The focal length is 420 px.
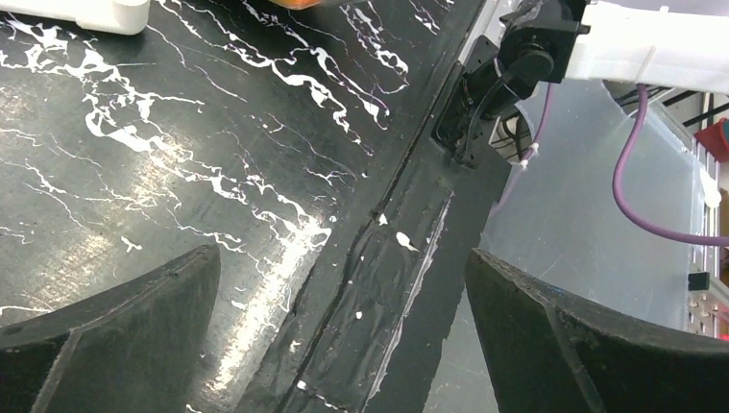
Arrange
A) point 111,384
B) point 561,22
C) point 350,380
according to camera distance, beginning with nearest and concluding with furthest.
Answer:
1. point 111,384
2. point 350,380
3. point 561,22

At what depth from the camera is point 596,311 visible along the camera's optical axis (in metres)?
0.090

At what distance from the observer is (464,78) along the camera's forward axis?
51.7cm

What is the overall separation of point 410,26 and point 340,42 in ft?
0.373

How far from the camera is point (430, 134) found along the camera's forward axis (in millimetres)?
483

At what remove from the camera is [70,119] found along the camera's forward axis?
30.0cm

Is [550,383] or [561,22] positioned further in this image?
[561,22]

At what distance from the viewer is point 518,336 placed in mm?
106

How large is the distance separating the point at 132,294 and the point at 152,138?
0.890 ft

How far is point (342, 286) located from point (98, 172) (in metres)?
0.218

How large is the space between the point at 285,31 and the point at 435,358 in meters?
0.358

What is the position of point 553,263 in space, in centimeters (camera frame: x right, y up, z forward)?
(23.3, -7.1, 52.1)

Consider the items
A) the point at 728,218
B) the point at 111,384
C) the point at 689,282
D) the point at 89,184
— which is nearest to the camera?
the point at 111,384

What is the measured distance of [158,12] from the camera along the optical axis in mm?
358

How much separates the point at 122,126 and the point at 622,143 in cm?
71.3

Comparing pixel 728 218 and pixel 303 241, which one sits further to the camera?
pixel 728 218

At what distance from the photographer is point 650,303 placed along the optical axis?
0.601m

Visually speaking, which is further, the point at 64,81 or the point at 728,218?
the point at 728,218

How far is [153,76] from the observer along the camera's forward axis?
34.0 cm

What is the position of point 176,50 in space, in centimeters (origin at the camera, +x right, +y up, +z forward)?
(-16.6, 13.8, 35.6)

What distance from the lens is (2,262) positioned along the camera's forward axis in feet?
0.847

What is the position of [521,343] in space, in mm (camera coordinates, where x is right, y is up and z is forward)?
(39, -34, 105)

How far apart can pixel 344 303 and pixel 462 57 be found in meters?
0.366
